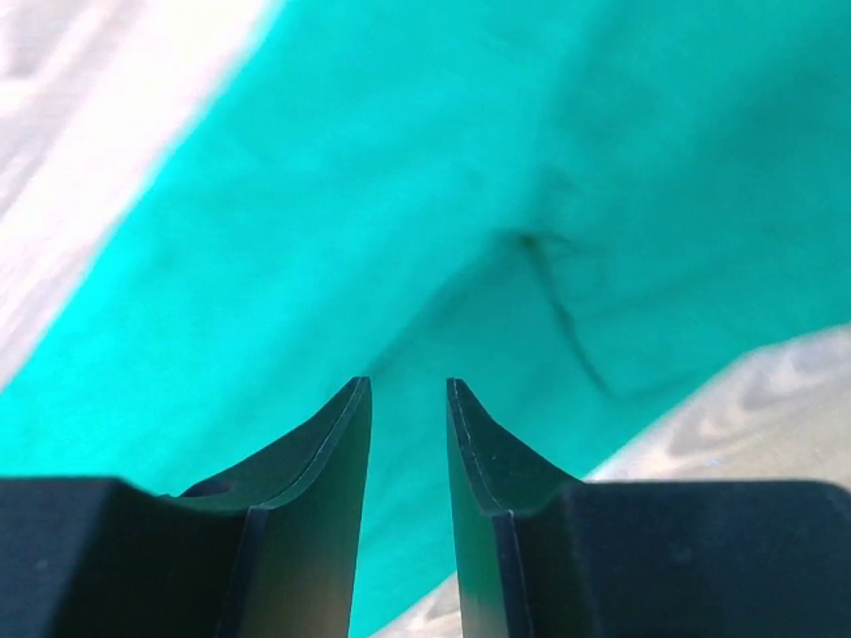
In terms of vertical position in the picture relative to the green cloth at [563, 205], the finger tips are further down.
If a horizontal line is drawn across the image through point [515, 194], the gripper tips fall below it.
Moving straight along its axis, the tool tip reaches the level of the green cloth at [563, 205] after 0.063 m.
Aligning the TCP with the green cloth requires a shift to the right.
